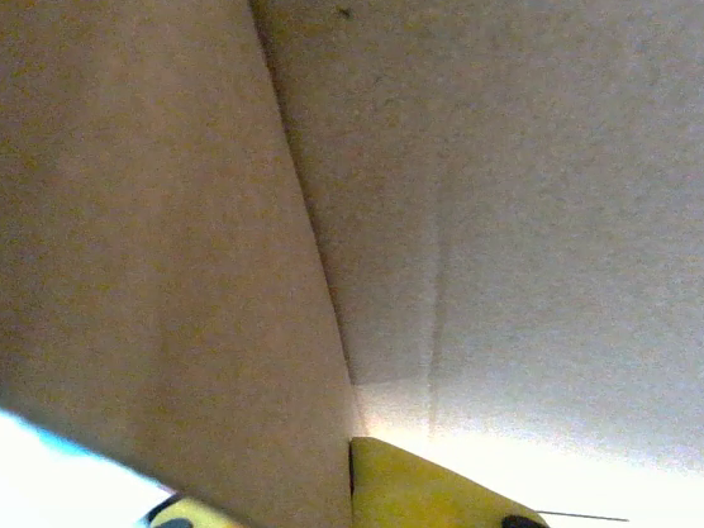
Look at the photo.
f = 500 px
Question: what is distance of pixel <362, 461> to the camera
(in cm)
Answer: 7.9 centimetres

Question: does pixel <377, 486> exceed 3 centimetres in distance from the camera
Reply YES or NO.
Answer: YES

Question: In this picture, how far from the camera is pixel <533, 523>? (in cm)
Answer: 6.2 centimetres

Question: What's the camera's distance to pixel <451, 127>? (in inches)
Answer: 3.2 inches

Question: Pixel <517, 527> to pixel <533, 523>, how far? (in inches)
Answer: 0.1 inches

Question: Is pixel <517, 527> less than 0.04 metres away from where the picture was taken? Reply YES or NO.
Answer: NO

